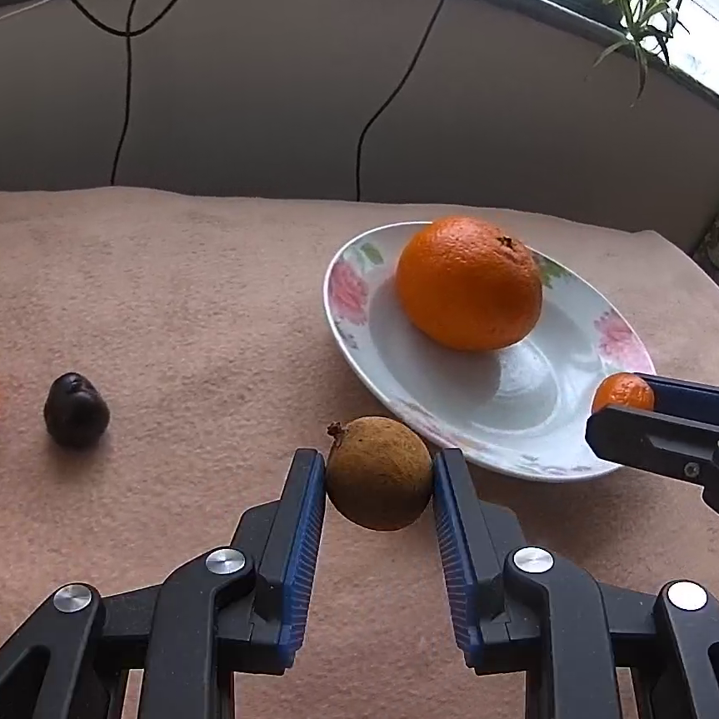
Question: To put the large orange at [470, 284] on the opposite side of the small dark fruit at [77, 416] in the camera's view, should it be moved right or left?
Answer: left

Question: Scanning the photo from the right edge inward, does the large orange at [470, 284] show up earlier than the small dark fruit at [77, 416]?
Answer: yes

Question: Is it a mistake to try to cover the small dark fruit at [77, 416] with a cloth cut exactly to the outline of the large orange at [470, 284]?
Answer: no

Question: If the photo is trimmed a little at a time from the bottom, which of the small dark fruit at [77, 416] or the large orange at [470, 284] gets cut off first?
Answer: the small dark fruit

